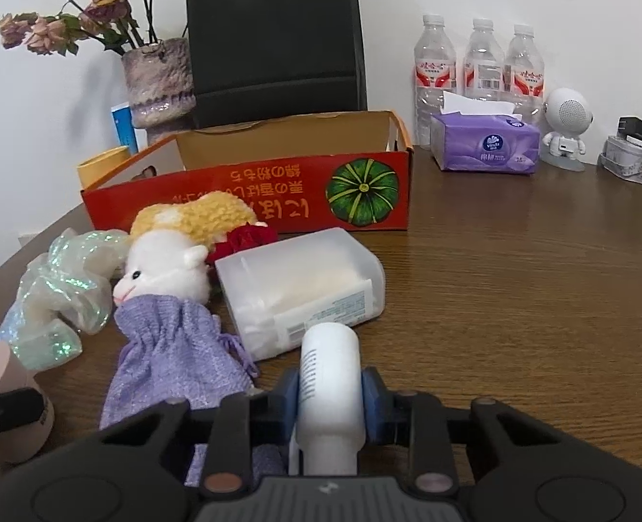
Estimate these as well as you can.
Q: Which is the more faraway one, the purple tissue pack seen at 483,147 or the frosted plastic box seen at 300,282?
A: the purple tissue pack
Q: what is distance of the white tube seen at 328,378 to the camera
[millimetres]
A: 127 millimetres
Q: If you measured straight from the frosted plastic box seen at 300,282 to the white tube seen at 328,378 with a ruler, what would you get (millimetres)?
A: 70 millimetres
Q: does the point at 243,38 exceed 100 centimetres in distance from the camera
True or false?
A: false
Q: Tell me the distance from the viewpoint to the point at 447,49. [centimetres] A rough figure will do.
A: 45 centimetres
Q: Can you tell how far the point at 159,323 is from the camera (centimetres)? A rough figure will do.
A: 18 centimetres
